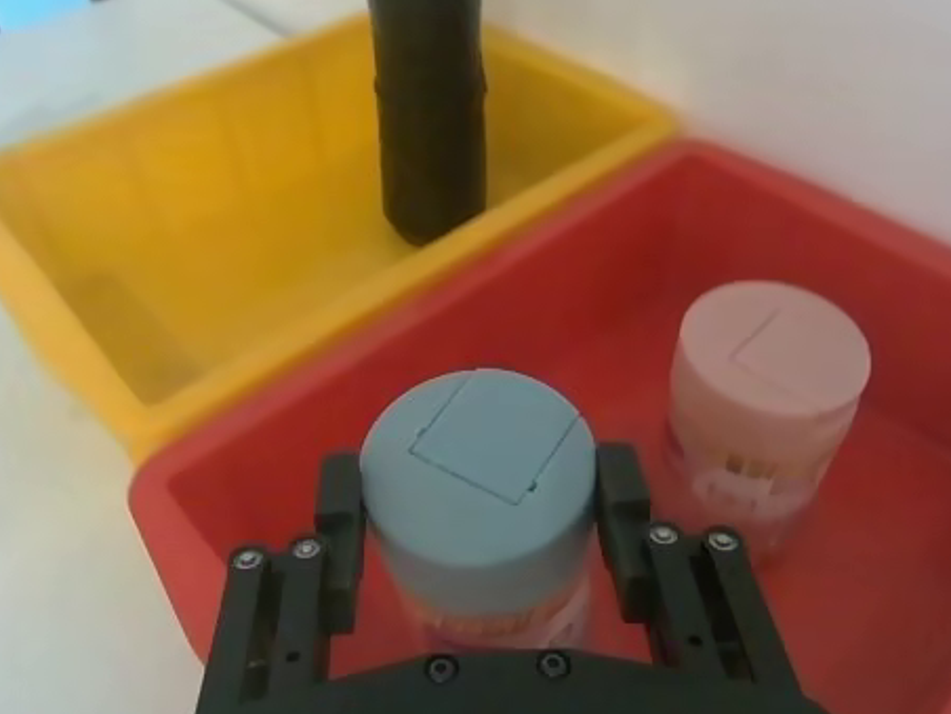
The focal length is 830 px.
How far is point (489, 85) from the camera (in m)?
0.389
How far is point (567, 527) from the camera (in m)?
0.156
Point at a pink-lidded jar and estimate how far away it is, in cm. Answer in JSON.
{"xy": [773, 357], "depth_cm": 21.7}
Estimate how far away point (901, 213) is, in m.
0.284
